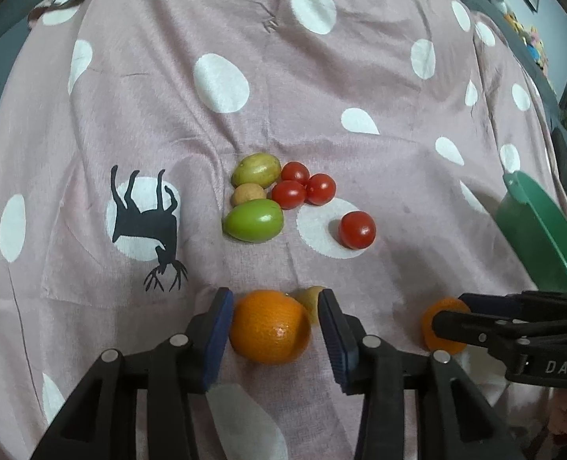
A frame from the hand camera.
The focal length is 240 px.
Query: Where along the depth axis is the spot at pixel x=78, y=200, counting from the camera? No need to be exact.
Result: About 15 centimetres from the camera.
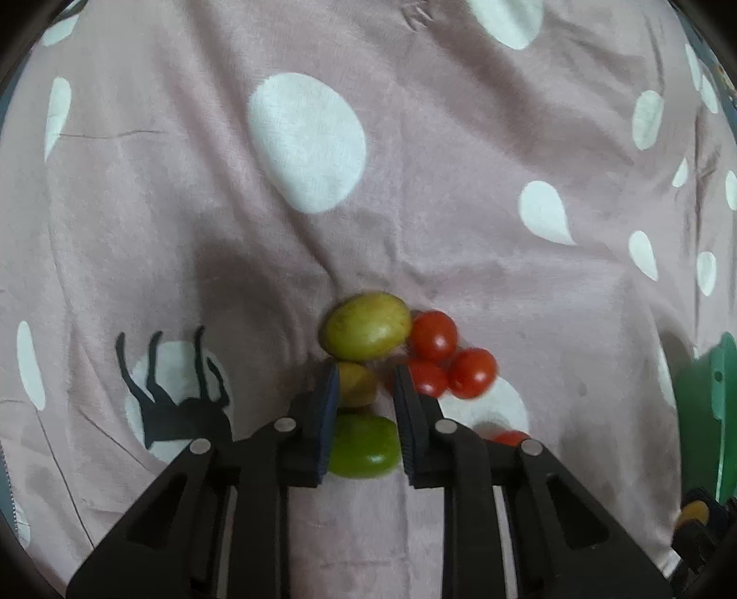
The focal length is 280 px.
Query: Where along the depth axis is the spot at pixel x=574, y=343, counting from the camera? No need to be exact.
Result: About 16 centimetres from the camera.
